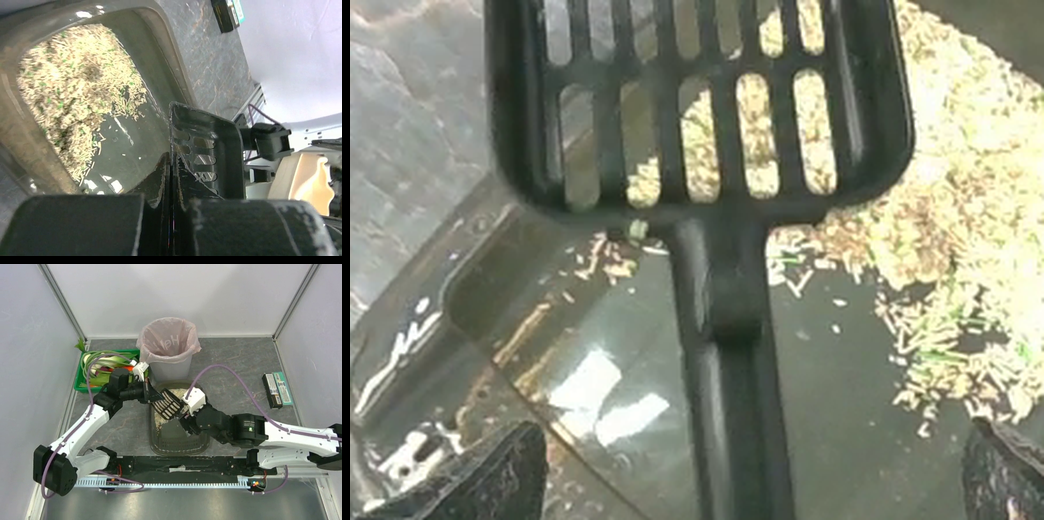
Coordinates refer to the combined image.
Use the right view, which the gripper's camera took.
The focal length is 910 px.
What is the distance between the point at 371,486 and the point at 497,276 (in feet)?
0.316

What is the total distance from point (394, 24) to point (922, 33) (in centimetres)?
26.3

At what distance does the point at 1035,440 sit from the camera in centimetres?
38.9

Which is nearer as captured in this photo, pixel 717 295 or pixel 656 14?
pixel 717 295

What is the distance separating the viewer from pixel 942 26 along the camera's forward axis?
0.437m

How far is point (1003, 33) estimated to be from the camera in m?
0.425

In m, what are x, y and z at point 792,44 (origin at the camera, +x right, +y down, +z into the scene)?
(0.026, -0.057, 0.246)

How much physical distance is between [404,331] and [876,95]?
197 mm

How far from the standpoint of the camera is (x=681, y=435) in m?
0.400

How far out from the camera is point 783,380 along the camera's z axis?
1.331ft

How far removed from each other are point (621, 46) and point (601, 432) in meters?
0.212

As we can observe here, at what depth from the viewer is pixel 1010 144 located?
42.5 cm

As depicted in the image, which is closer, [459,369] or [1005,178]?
[459,369]

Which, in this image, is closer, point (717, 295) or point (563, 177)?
point (717, 295)

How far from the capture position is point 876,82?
233 millimetres

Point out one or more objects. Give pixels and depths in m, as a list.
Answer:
- scoop [689,33]: 0.250 m

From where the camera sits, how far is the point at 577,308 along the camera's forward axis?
1.384 ft

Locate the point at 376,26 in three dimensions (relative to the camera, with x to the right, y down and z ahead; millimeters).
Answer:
(-160, -117, 478)
